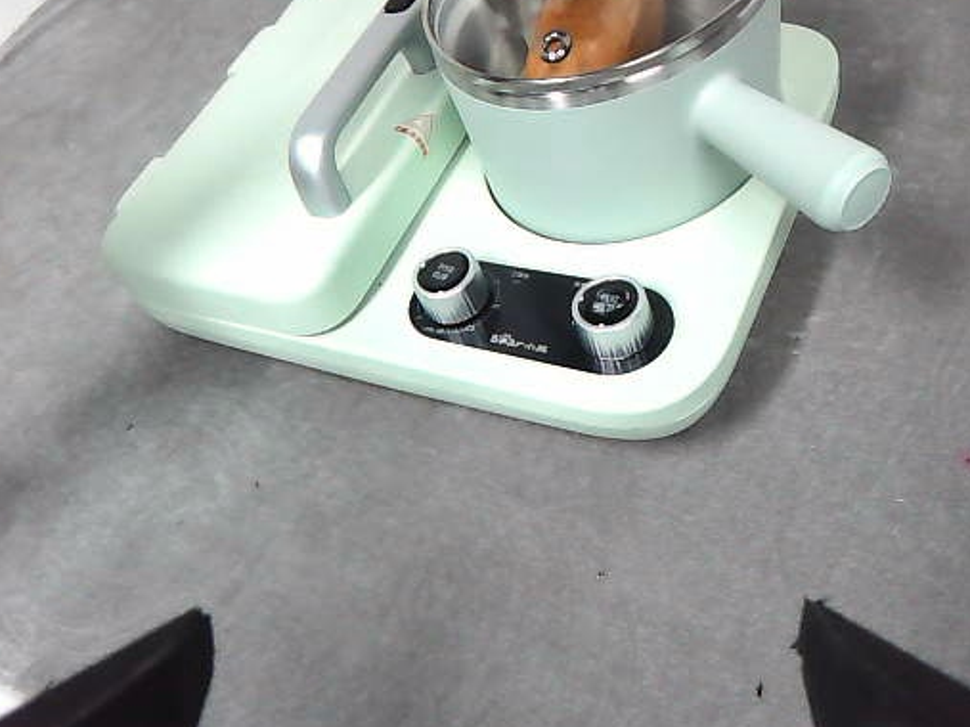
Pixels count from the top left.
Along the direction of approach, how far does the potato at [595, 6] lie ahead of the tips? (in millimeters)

321 mm

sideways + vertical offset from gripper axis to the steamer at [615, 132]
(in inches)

1.8 in to the right, then 2.2 in up

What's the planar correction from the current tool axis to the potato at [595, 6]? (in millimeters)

40 mm to the right, then 107 mm up

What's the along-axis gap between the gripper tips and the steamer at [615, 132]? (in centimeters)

28.1 cm

